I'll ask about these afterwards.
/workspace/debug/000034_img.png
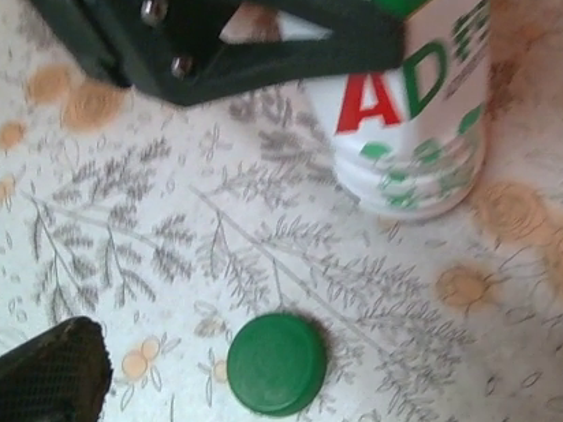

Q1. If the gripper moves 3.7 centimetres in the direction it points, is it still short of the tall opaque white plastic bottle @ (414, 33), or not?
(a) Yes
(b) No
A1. a

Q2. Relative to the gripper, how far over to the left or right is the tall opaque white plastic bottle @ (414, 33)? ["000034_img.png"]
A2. 1.7 centimetres to the right.

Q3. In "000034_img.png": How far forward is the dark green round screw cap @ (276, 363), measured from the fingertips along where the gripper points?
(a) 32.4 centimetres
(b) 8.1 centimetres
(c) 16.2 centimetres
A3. b

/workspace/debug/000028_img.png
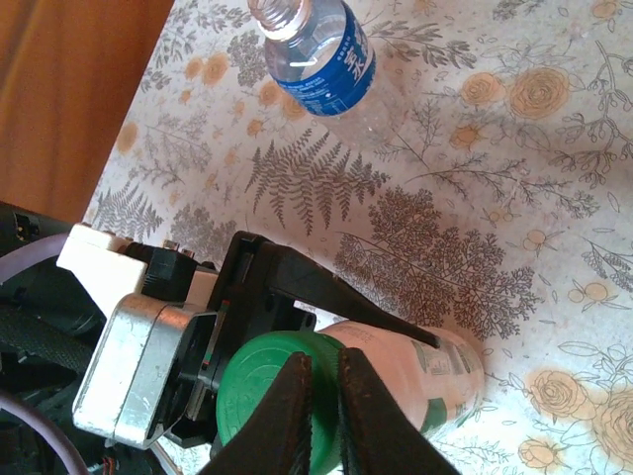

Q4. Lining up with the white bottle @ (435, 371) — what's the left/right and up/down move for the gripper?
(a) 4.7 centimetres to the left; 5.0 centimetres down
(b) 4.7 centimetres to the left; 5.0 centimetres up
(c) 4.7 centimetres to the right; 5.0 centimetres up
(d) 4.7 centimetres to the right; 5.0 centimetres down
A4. d

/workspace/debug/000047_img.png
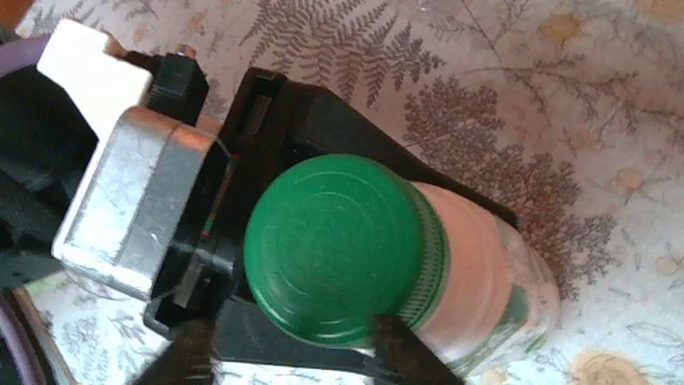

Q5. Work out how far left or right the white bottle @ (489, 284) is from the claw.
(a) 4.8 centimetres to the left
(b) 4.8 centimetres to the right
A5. b

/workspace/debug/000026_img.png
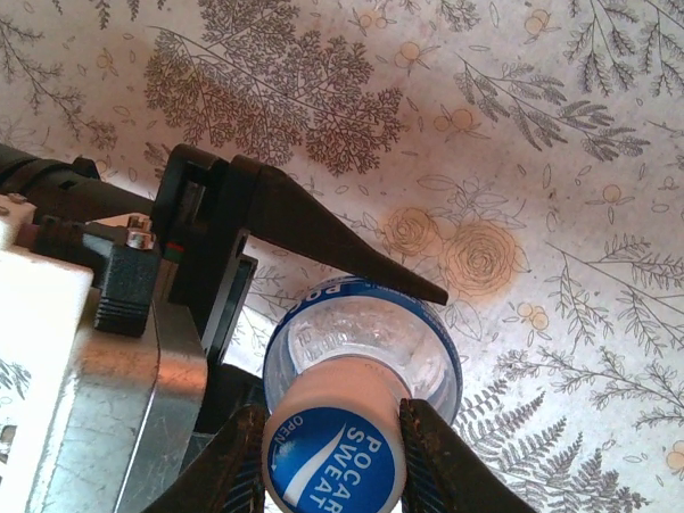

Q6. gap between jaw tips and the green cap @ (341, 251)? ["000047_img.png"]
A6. 2.0 centimetres.

